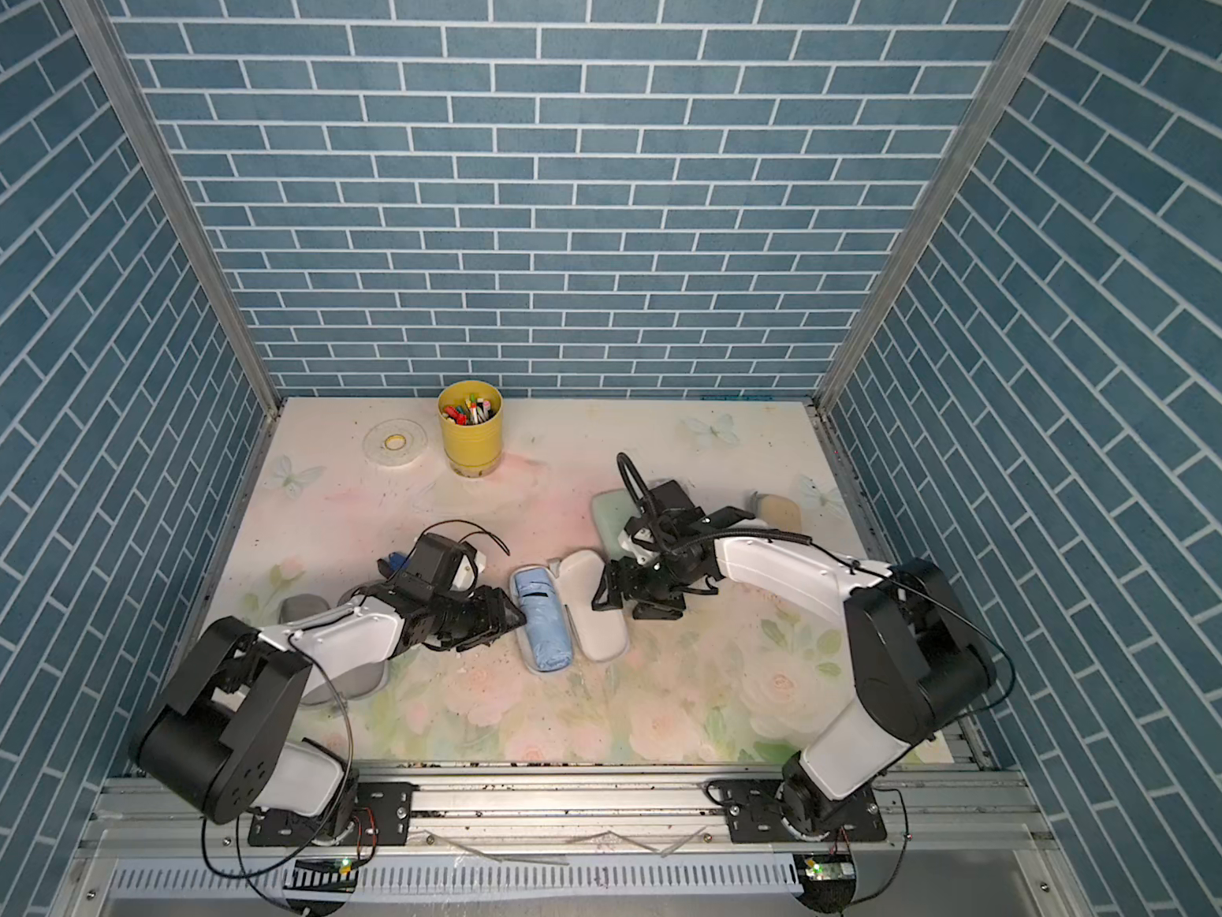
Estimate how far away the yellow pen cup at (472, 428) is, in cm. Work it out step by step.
Physical size ~ 10.6 cm
Edges: (441, 428), (503, 428)
Size in the image = 503 - 441 = 62 px
Focal length ~ 580 px
Depth = focal length * physical size / size in the image = 580 * 10.6 / 62 = 99.2 cm
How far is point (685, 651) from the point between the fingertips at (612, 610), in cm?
13.1
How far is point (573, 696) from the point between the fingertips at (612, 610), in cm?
13.7
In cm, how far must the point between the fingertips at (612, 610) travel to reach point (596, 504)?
20.7
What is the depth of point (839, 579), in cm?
52.5
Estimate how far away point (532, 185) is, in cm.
91.6
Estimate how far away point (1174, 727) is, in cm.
59.9
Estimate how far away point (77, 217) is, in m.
0.740
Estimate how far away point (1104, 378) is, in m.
0.665
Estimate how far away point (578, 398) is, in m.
1.252
